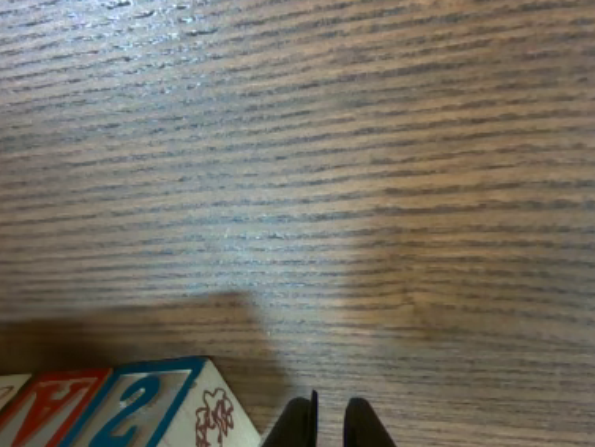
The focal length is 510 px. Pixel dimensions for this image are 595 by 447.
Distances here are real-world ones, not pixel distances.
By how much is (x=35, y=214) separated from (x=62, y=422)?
0.159ft

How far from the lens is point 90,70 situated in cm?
8.8

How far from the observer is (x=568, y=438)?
0.334 feet

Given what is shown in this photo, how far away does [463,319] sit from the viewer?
0.093 meters

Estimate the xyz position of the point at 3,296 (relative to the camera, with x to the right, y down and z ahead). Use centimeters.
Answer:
(-7.3, 1.8, 13.2)

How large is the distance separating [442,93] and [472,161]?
0.012 m

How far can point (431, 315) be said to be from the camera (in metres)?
0.095

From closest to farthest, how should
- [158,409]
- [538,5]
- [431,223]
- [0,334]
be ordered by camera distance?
1. [538,5]
2. [431,223]
3. [158,409]
4. [0,334]

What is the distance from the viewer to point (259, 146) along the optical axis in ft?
0.284

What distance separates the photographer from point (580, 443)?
102 millimetres

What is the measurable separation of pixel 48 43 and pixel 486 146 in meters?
0.073

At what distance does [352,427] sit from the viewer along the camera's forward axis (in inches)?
3.07

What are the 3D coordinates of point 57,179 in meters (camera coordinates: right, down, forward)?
(-0.047, -0.009, 0.104)

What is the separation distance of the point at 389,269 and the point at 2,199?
0.271 feet

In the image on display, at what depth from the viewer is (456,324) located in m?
0.094

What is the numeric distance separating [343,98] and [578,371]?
0.220 ft

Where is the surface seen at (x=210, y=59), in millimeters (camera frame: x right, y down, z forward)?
(-13, -25, 81)

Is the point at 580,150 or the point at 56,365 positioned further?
the point at 56,365

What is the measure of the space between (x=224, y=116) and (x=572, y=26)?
5.2 centimetres

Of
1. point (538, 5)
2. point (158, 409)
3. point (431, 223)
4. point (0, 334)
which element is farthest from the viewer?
point (0, 334)

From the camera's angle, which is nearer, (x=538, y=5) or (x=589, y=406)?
(x=538, y=5)

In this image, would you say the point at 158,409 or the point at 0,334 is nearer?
the point at 158,409

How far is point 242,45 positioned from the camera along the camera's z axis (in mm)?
78
